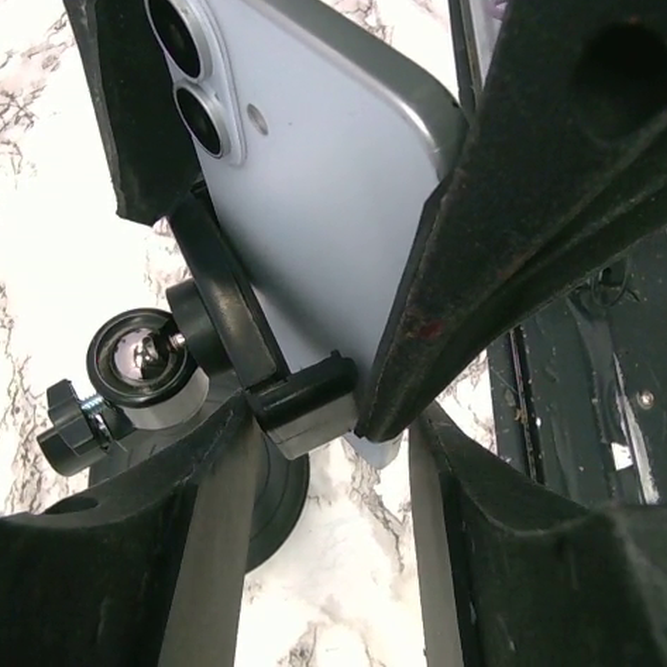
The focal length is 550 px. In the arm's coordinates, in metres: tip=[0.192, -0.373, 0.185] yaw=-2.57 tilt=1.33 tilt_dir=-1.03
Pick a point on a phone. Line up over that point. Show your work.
Phone: at (325, 137)
Where the gripper would land: (335, 404)
Error right in the image: about -0.008 m
Error up in the image: about 0.015 m
Image right, in the arm's axes = (cos(yaw), sin(yaw)) = (cos(-2.57), sin(-2.57)) = (-0.841, -0.541)
Image up, in the arm's axes = (-sin(yaw), cos(yaw)) = (0.541, -0.841)
Move = error right * image right + error up * image up = -0.008 * (-0.841, -0.541) + 0.015 * (0.541, -0.841) = (0.015, -0.008) m
Goal = tip + move = (0.192, -0.373) + (0.015, -0.008) = (0.207, -0.381) m
Length of the move = sqrt(0.015^2 + (-0.008)^2) = 0.017 m
Already lined up (within 0.02 m)? 0.017 < 0.02, so yes
